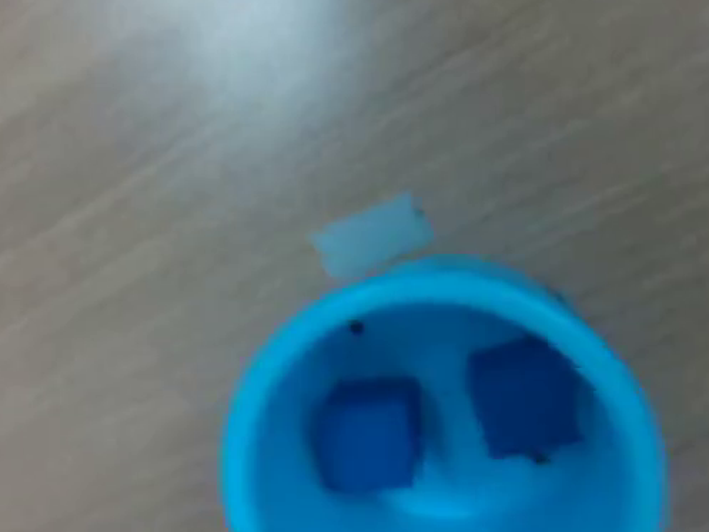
Input: Find the real distance, not the image one, between the surface at x=544, y=391 and the surface at x=571, y=26. (Unit: cm) Round it. Use a full sentence.
Output: The distance of the surface at x=544, y=391 from the surface at x=571, y=26 is about 10 centimeters.
Input: Could you estimate how far the surface at x=544, y=391 is from the camera (cm)? Round it. Use a full sentence.
Output: Looking through the camera, the surface at x=544, y=391 is about 24 centimeters away.
Input: I need the actual distance from the surface at x=103, y=278 to the surface at x=418, y=368, not the on-screen one. (Unit: cm) Round it. Use a full sentence.
Output: The surface at x=103, y=278 and the surface at x=418, y=368 sit about 11 centimeters from each other.
